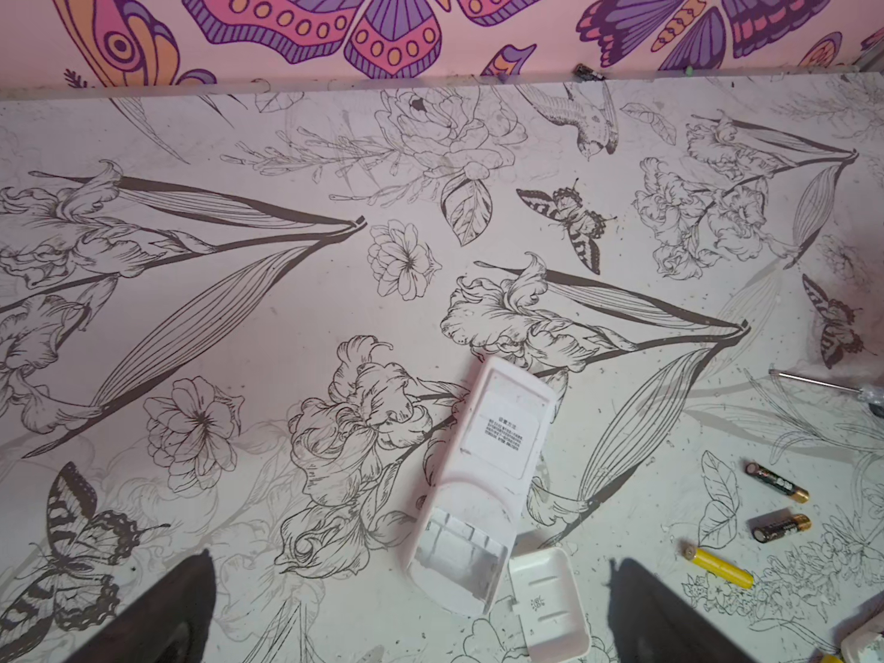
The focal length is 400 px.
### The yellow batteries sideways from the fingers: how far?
Right: 8.1 inches.

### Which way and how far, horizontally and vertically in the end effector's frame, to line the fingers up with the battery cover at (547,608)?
Right: 3.4 inches, then down: 6.0 inches.

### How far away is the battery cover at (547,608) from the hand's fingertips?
Approx. 7.7 inches.

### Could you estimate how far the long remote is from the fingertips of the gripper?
Approx. 6.4 inches.

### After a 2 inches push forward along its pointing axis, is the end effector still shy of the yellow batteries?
Yes.

